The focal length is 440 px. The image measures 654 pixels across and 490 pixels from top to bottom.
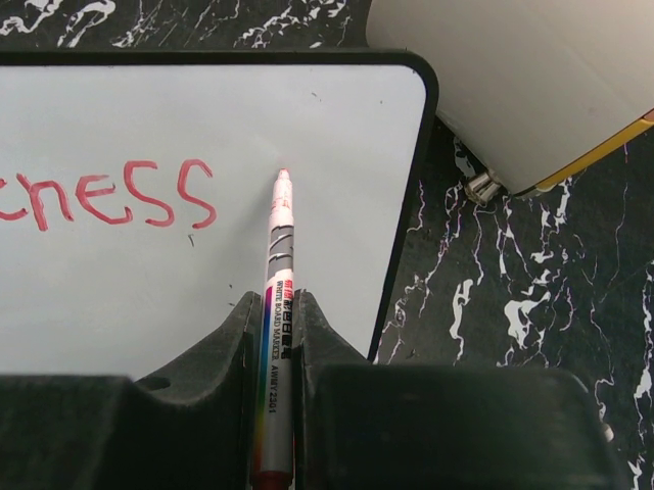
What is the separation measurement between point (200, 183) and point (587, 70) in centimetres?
19.9

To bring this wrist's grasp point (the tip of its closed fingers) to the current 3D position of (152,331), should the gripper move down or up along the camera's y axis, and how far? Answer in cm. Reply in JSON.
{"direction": "down", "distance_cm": 2.7}

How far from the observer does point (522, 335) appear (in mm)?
375

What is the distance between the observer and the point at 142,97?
16.2cm

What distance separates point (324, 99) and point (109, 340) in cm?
16.8

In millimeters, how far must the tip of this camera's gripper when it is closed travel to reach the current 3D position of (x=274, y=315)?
17

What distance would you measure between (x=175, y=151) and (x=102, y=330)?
110 mm

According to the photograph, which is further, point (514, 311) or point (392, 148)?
point (514, 311)

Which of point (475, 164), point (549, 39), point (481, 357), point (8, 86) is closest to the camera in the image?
point (8, 86)

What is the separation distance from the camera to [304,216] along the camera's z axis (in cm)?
21.2

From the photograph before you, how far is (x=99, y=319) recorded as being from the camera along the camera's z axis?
0.220 m

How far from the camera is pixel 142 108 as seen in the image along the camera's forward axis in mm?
165

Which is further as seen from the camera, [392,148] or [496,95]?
[496,95]

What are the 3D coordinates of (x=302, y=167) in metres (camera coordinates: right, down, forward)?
(-0.011, -0.034, 0.196)

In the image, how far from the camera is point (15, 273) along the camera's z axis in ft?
0.633

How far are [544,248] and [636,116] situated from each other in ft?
0.639

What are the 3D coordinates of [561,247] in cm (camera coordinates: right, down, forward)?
(21.0, 0.2, 40.8)

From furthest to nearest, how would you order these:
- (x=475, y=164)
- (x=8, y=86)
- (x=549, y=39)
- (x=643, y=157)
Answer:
(x=643, y=157), (x=475, y=164), (x=549, y=39), (x=8, y=86)

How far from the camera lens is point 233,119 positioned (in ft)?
0.577

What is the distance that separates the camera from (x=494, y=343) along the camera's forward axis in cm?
36.7

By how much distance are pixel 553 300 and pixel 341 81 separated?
0.307 m

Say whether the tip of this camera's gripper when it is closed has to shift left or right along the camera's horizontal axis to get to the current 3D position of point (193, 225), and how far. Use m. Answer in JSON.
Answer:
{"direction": "left", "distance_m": 0.045}

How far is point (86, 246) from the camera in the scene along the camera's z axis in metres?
0.193

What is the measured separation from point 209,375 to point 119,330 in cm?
17.6

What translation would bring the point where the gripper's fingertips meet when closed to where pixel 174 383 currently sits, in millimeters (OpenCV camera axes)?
(-9, 4, -77)

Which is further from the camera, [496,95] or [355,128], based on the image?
[496,95]

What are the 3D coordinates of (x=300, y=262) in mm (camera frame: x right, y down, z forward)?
(-14, 9, 229)
